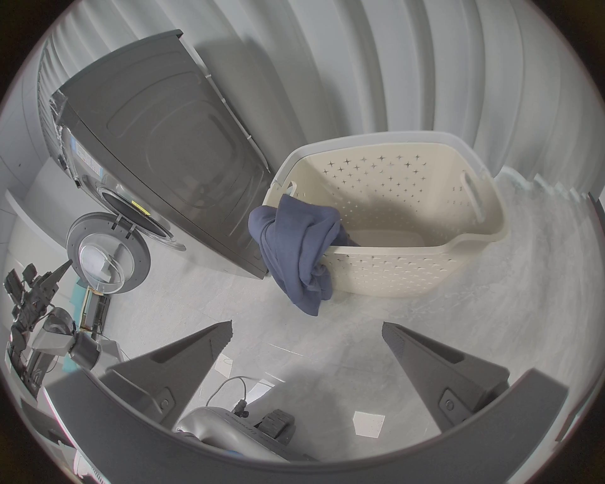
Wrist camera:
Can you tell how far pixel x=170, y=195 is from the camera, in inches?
11.7in
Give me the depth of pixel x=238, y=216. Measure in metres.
0.492m
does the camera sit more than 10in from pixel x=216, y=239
yes
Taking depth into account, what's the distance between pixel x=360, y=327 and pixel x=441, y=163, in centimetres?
46.7cm
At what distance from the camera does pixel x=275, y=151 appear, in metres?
0.673m
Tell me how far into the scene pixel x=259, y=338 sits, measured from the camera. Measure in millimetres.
522mm
